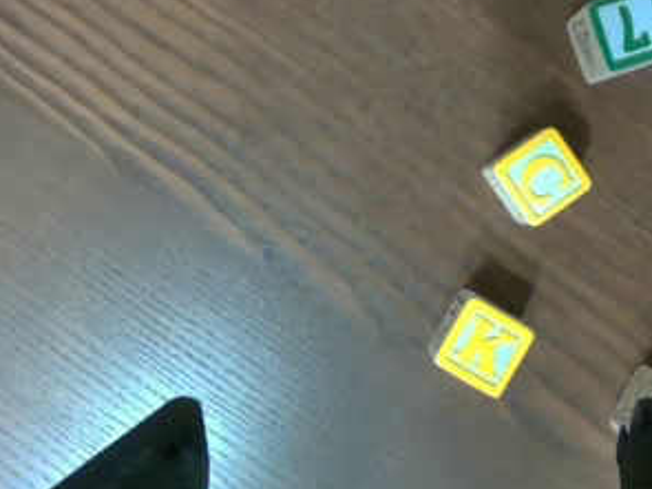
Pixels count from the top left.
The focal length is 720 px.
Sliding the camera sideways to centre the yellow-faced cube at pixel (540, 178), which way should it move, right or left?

right

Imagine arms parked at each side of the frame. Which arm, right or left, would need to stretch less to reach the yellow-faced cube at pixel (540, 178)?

right

